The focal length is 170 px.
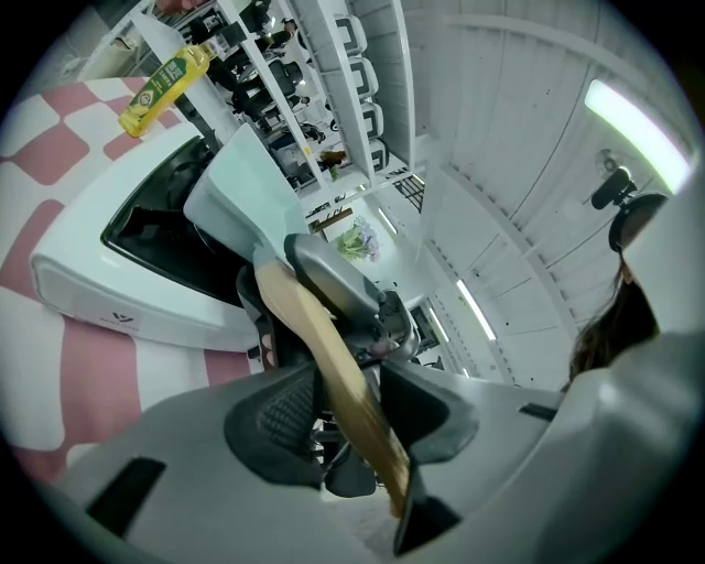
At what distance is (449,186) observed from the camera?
90.62 inches

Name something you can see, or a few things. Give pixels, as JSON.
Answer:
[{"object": "pan", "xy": [238, 194]}, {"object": "handle", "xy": [329, 362]}]

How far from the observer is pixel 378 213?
528.3 cm

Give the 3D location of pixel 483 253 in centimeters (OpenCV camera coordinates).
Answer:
(218.2, -47.7, 232.3)

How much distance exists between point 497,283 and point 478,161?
1.904 meters

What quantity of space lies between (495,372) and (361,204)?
6.398 m

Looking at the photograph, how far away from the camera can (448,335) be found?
456.2cm

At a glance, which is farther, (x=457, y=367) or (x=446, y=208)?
(x=457, y=367)

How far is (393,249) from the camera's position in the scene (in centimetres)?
493.7

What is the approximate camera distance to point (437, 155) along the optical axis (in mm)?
1829

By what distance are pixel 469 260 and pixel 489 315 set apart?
1.238m

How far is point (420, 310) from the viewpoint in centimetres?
504.6

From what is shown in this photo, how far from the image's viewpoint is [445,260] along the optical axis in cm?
361.9

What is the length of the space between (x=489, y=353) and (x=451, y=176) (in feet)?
12.828

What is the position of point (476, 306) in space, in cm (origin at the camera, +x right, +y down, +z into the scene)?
(220.1, 42.9, 251.8)

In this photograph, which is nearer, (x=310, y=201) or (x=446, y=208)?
(x=310, y=201)

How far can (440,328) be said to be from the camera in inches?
185.98

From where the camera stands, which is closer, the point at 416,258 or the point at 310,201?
the point at 310,201
